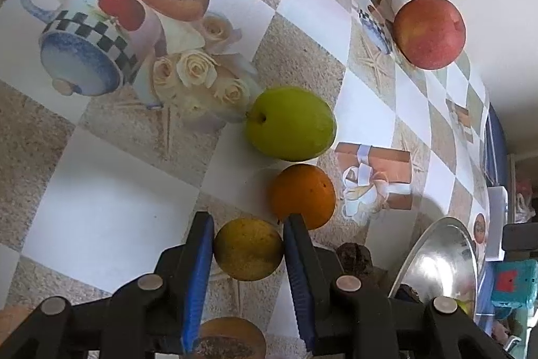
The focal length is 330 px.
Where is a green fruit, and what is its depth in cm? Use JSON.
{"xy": [290, 125], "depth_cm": 15.2}
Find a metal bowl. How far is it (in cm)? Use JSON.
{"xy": [439, 266], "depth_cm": 27.1}
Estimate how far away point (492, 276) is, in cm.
38.3
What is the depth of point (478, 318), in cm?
33.7
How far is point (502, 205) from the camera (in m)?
0.373
